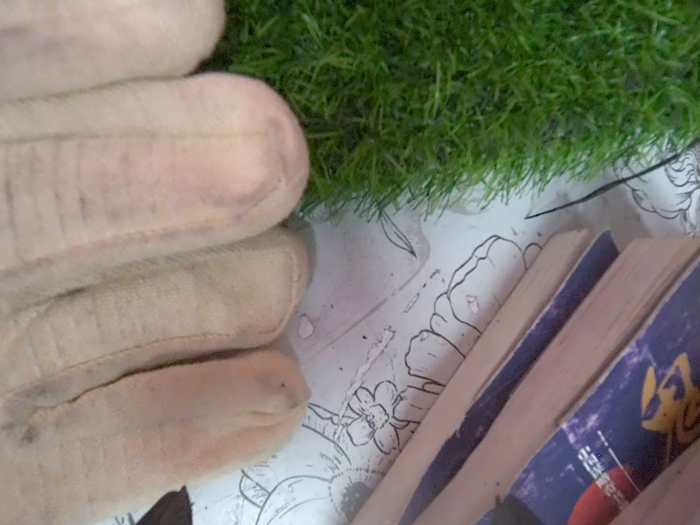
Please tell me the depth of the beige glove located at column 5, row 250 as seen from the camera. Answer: Depth: 3.3 in.
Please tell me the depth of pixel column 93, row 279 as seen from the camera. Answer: Depth: 3.7 in.
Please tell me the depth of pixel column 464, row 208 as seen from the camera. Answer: Depth: 6.2 in.
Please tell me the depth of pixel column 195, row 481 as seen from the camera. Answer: Depth: 4.5 in.
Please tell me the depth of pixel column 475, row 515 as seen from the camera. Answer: Depth: 4.6 in.
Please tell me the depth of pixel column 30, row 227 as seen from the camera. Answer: Depth: 3.3 in.
